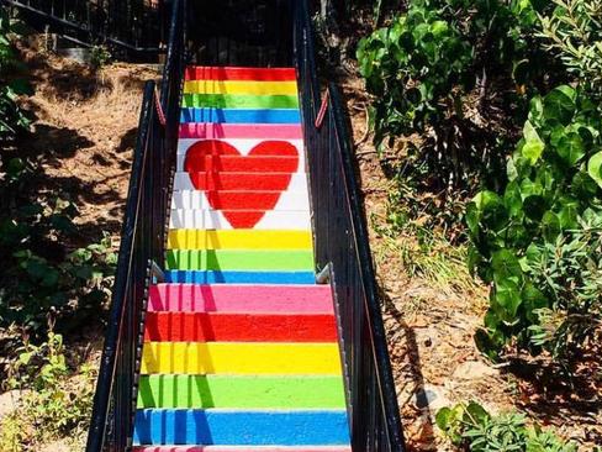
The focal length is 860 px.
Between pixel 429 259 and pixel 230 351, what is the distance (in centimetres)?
267

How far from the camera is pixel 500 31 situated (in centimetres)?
628

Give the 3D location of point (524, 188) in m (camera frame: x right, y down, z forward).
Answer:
(1.14, -0.19, 4.41)

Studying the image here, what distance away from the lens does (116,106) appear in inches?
395

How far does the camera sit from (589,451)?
5.06 m

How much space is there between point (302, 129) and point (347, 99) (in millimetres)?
3304

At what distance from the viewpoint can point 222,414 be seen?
170 inches

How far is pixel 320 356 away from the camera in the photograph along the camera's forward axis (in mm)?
4744

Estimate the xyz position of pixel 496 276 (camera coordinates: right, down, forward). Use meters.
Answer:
(0.99, 0.25, 4.39)

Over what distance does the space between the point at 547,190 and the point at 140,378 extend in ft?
7.45

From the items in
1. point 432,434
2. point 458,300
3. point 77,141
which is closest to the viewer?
point 432,434

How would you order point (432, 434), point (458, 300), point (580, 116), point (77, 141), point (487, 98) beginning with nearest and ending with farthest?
1. point (580, 116)
2. point (432, 434)
3. point (458, 300)
4. point (487, 98)
5. point (77, 141)

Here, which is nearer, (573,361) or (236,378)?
(236,378)

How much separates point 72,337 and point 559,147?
380 cm

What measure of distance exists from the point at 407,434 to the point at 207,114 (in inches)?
141

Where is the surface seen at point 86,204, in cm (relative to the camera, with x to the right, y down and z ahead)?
(-211, -21, 835)

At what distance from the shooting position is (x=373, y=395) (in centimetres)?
347

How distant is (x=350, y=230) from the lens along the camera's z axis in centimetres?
421

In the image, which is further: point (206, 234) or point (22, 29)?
point (22, 29)

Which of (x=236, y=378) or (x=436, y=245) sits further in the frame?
(x=436, y=245)

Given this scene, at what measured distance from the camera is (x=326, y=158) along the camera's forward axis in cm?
551

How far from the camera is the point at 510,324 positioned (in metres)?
4.35

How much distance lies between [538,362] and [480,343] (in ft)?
2.82
